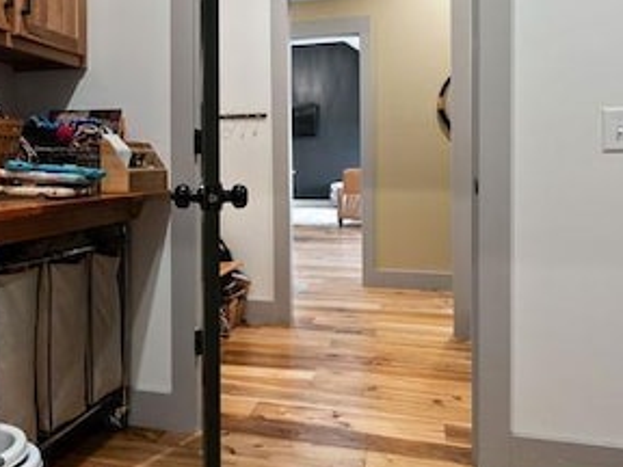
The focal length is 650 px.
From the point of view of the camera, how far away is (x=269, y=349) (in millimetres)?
3368

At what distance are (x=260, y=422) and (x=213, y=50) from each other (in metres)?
1.53

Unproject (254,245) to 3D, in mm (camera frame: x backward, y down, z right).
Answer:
(-3905, 66, -361)

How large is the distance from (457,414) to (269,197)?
1.72m

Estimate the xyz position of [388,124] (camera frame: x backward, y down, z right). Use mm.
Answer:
(-5030, -826, 534)

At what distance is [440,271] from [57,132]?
138 inches

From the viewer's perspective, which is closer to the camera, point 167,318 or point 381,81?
point 167,318

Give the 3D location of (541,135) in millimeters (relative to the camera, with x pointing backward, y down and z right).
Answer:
(-2060, -295, 646)

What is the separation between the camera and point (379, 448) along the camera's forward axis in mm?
2272

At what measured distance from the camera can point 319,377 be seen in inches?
117

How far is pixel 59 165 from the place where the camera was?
1826mm

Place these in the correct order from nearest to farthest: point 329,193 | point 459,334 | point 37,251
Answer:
point 37,251 < point 459,334 < point 329,193

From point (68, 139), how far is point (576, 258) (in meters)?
1.54

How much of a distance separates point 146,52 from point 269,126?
1640 millimetres

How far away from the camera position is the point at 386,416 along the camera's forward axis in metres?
2.56

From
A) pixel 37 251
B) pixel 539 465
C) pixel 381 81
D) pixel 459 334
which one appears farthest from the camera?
pixel 381 81

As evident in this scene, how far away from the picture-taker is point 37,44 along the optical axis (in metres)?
1.93

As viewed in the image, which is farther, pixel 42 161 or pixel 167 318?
pixel 167 318

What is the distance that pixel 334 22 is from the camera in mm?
5334

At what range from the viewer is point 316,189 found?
41.9 feet

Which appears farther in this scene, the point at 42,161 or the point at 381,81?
the point at 381,81

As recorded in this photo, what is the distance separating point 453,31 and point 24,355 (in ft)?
10.3

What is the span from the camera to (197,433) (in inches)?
89.8
